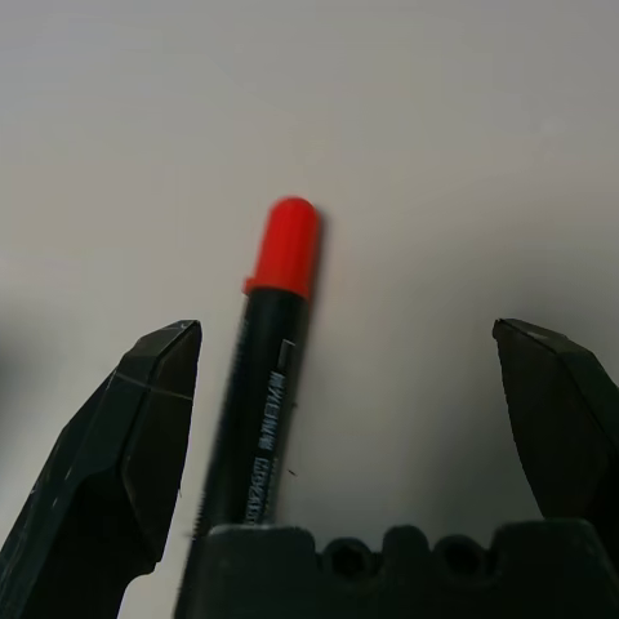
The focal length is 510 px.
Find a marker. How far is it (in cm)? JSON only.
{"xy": [240, 489], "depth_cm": 12.6}
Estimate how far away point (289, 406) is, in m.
0.142
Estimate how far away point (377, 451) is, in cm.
13.8
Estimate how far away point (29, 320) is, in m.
0.171
